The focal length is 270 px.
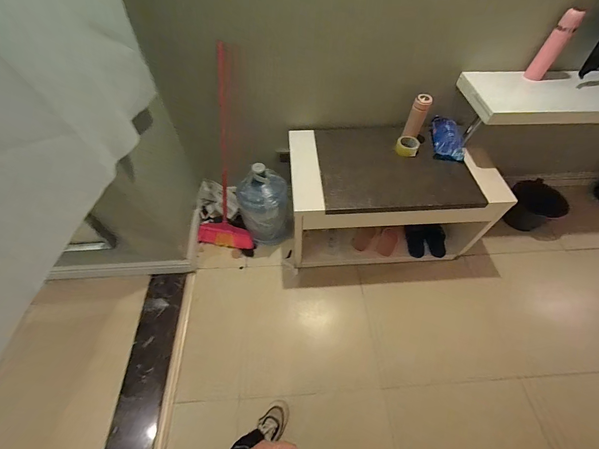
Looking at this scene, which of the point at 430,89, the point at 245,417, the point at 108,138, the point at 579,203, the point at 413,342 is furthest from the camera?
the point at 579,203

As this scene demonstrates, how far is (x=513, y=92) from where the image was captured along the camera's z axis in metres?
1.113

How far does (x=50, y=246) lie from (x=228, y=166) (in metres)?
0.871

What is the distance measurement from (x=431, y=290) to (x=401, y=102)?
3.237 feet

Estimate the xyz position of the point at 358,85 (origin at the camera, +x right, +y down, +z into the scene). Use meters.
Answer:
(0.313, -0.735, 1.451)

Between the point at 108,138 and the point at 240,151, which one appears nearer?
the point at 108,138

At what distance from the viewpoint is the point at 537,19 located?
3.331 feet

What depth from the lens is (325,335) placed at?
1.263m

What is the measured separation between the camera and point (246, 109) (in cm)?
129.7

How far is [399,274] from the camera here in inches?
56.17

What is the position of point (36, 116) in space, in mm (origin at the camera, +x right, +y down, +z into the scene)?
(-494, -202, 517)

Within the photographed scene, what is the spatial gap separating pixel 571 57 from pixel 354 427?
162.6 centimetres

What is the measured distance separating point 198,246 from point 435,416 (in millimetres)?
1266

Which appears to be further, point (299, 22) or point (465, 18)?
point (299, 22)

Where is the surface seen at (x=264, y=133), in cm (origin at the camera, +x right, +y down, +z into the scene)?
(-18.2, -47.5, 143.4)

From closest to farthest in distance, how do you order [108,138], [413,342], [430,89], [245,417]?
[108,138]
[245,417]
[413,342]
[430,89]

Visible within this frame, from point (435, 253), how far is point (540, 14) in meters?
1.012

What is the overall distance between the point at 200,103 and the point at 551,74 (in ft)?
4.989

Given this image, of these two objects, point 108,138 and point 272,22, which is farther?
point 272,22

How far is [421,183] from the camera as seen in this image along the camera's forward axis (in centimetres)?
111.7

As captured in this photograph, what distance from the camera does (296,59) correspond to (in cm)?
136.0

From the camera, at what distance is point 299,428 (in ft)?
3.546

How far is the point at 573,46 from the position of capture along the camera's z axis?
101.1cm
